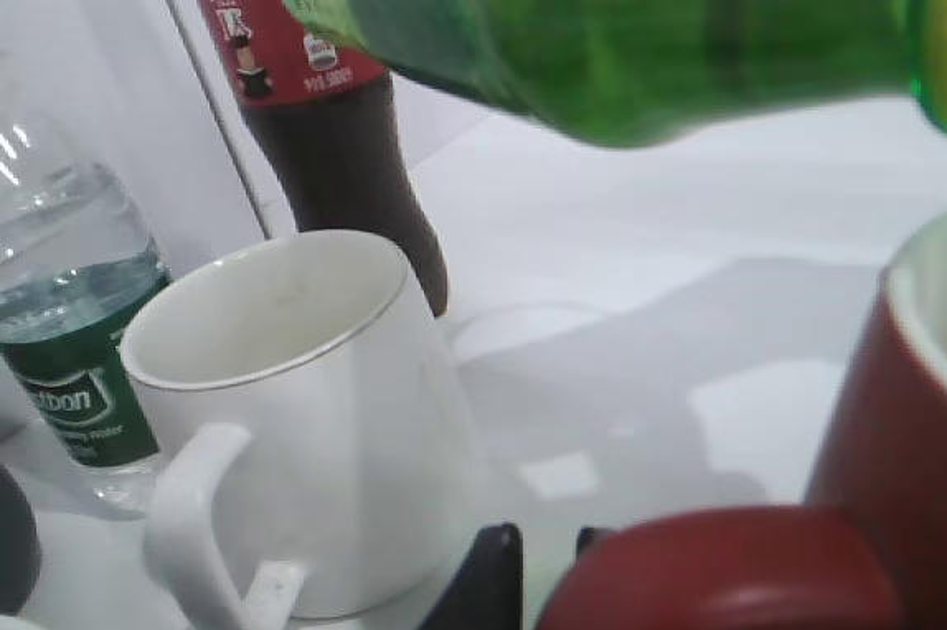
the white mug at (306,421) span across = 8.4 cm
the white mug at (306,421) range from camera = 19.8 cm
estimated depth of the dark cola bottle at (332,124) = 28.7 cm
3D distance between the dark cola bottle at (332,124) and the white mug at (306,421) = 13.4 cm
